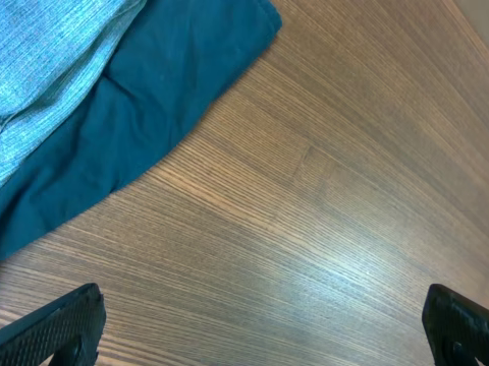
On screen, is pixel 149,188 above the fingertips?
yes
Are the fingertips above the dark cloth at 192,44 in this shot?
no
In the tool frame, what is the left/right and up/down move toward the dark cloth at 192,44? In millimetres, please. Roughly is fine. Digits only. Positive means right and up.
(-55, 58)
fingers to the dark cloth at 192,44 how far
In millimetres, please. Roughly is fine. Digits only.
212
